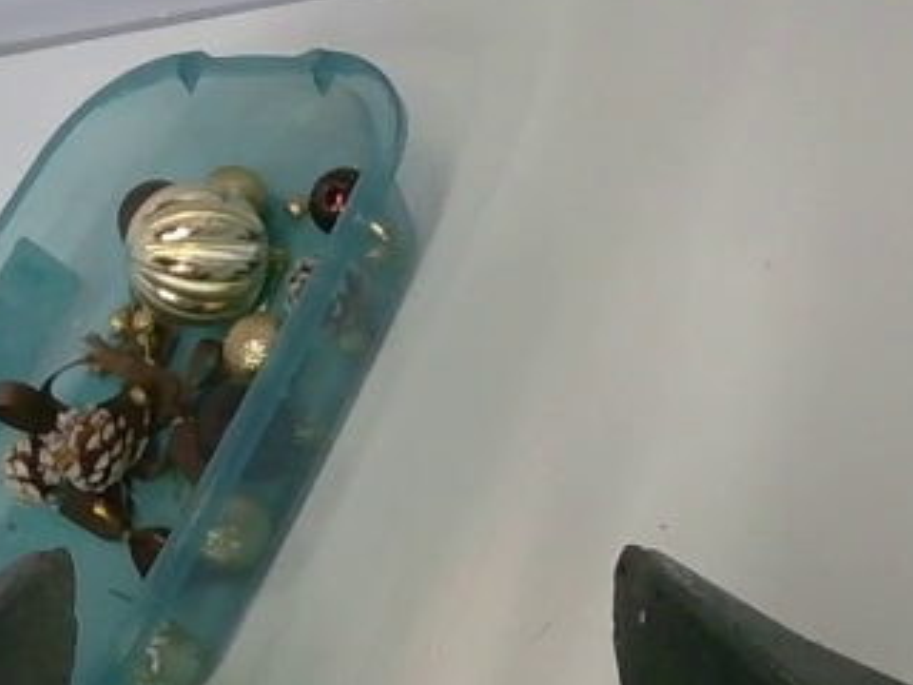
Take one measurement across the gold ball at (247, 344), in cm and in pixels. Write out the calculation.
Actual span ≈ 3.6 cm
Edges: (232, 375), (264, 311)
Apparent span = √((264 − 232)² + (375 − 311)²) = 72 px
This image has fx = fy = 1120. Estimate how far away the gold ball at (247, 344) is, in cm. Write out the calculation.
Distance = focal length × actual span / apparent span = 1120 × 3.6 / 72 = 56.0 cm
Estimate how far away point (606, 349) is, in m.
0.49
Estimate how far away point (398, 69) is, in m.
0.65
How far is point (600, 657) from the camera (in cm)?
42.5
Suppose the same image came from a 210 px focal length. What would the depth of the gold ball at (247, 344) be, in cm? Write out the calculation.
Distance = focal length × actual span / apparent span = 210 × 3.6 / 72 = 10.5 cm
